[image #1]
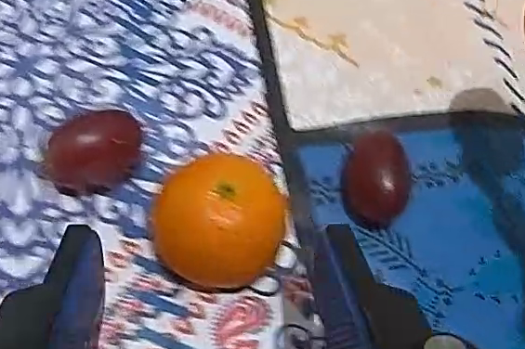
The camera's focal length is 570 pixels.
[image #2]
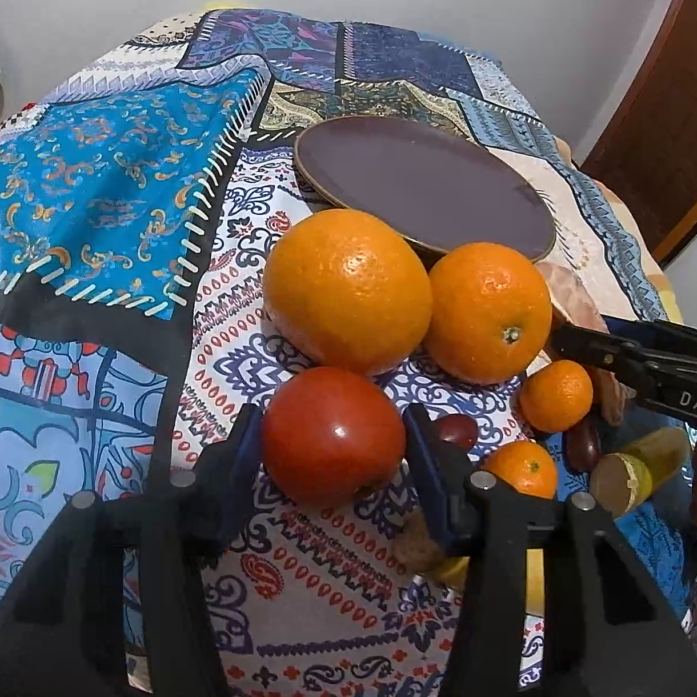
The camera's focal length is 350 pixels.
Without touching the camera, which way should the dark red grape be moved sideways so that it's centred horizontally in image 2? Left.
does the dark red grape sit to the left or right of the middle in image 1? Left.
